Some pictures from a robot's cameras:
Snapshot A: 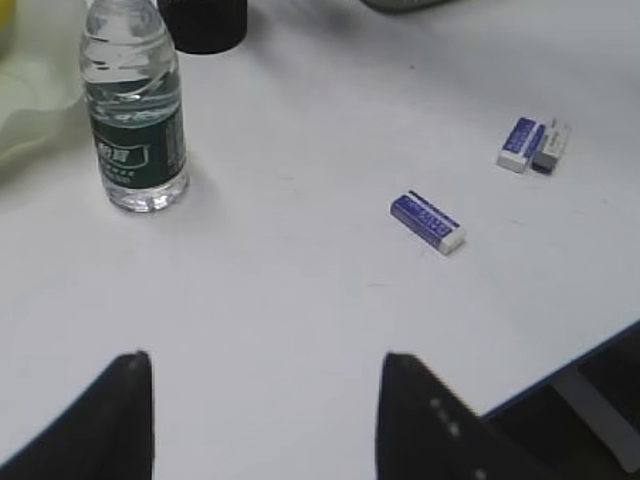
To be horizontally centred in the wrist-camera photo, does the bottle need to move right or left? right
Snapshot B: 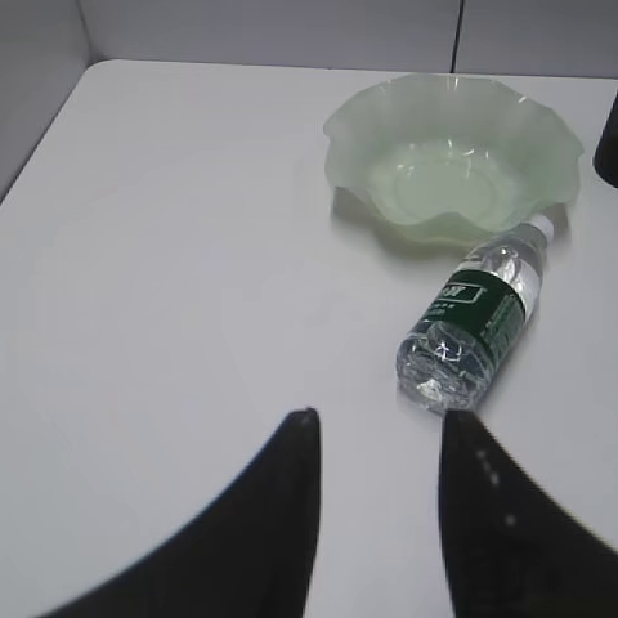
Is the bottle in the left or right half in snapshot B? right
